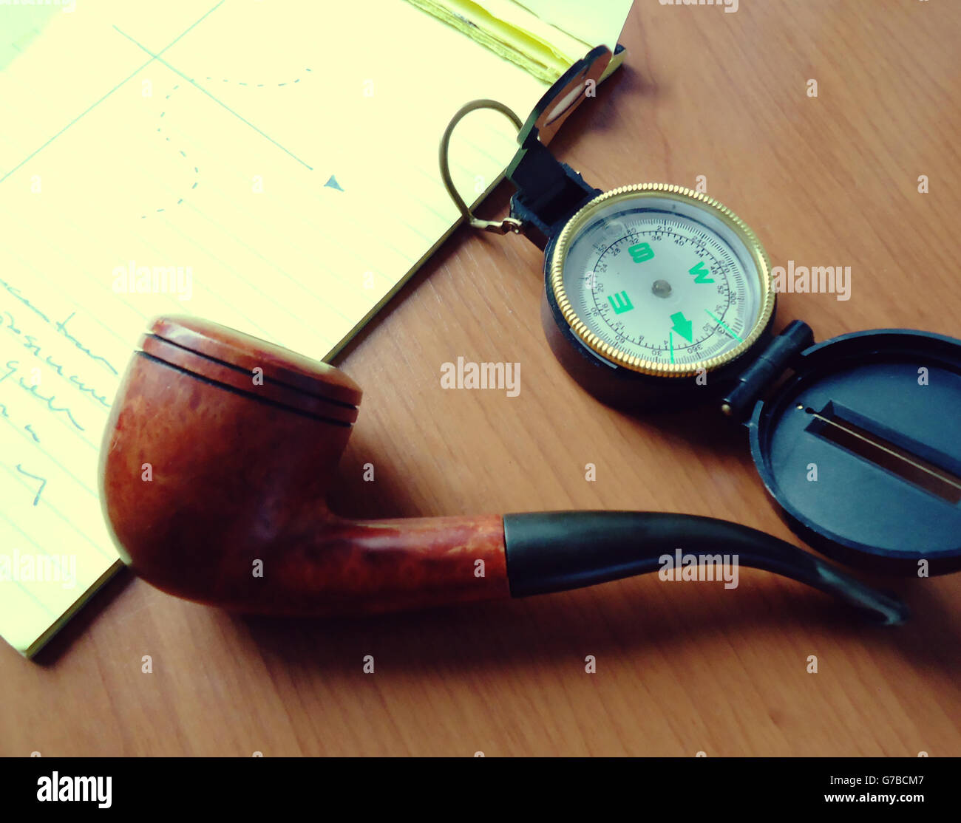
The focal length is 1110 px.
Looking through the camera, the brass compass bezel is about two hundred twenty millimetres away.
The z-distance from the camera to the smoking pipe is one hundred ninety-two millimetres.
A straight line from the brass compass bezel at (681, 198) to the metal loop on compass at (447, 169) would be forty-seven millimetres long.
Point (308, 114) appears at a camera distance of two hundred forty-four millimetres.
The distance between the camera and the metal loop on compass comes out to two hundred twenty-four millimetres.
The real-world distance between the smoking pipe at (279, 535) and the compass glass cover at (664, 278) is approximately ninety millimetres.
